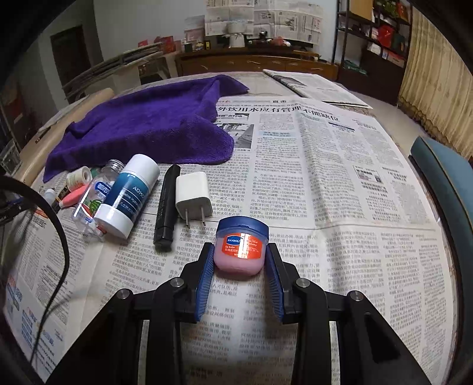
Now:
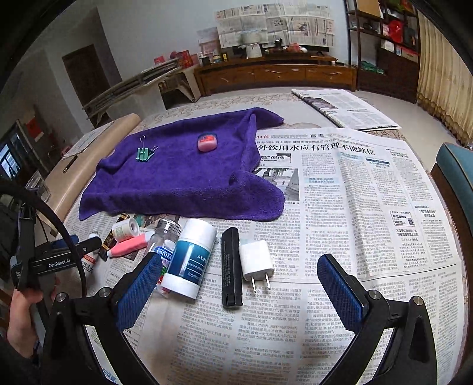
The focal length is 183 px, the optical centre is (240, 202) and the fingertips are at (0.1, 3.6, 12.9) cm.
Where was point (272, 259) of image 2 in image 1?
[213, 198]
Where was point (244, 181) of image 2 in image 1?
[191, 122]
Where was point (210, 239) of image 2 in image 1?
[150, 174]
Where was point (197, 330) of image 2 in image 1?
[126, 276]
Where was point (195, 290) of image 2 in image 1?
[127, 226]
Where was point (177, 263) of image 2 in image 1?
[113, 194]
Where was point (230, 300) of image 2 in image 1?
[159, 234]
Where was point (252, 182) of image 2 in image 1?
[201, 125]
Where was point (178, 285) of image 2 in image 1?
[109, 215]
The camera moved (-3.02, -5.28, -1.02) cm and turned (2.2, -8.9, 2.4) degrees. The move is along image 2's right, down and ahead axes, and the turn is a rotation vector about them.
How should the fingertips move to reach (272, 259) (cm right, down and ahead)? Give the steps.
Same point in image 1: (213, 198)
Lens distortion: small
Corrected for the turn = (213, 198) rotated by (-2.2, 8.9, -2.4) degrees = (242, 206)
Disparity in y = 206 - 259 = -53 px
Pixels from centre = 206 - 202 = 4 px
Depth = (focal length · move down - pixels from centre · move ahead) / disparity = (183 · (-5.28) - 4 · (-1.02)) / (-53) = (-966.24 - (-4.08)) / (-53) = -962.16 / (-53) = 18.2 cm
Right of the camera ≈ 3.4 cm
Down from the camera ≈ 6.0 cm
From the fingertips = (right, down, depth) - fingertips = (3.4, 6.0, 18.2) - (0.1, 3.6, 12.9) = (3.3, 2.4, 5.3) cm
Between the fingers? no
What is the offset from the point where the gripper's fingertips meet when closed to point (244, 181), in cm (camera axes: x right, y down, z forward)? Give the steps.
Same point in image 1: (191, 122)
Lens distortion: too large to triangulate
Depth ≈ 19.3 cm
Right of the camera = (x - centre x) · depth / focal length = (244 - 240) · 19.3 / 183 = 0.4 cm
Down from the camera = (y - centre y) · depth / focal length = (181 - 202) · 19.3 / 183 = -2.2 cm
From the fingertips = (right, down, depth) - fingertips = (0.4, -2.2, 19.3) - (0.1, 3.6, 12.9) = (0.3, -5.8, 6.4) cm
Between the fingers? no
